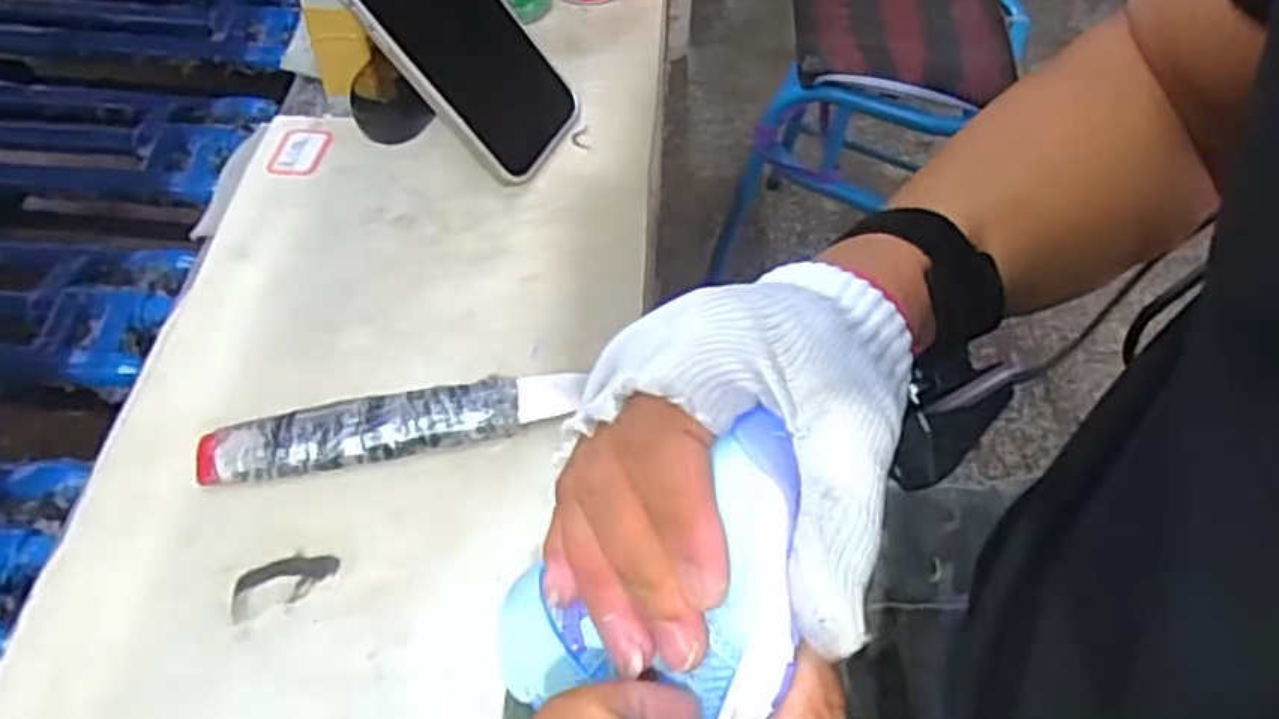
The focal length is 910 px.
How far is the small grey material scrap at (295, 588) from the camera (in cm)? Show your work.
Opposite edges: (229, 601), (341, 563)
True size ~ 4.5 cm
Apparent size = sqrt((341 - 229)**2 + (601 - 563)**2) = 118 px
Depth = focal length * true size / apparent size = 910 * 4.5 / 118 = 34.7 cm
